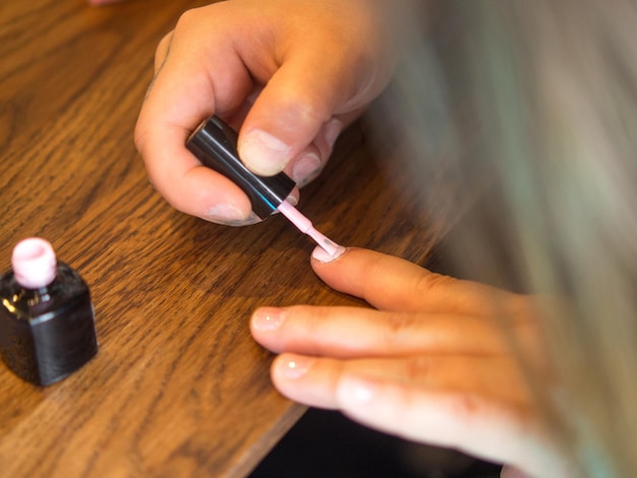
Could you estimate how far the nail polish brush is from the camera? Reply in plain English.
It's roughly 359 mm from the lens.
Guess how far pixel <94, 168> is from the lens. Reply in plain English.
About 406 mm.
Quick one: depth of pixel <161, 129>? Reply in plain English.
376 mm.
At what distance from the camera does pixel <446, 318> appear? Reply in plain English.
Close to 340 mm.
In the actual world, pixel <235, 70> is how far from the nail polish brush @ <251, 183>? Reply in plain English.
I get 53 mm.
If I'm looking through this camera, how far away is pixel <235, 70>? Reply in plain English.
That's 394 mm.
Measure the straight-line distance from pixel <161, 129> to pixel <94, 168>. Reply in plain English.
Roughly 42 mm.
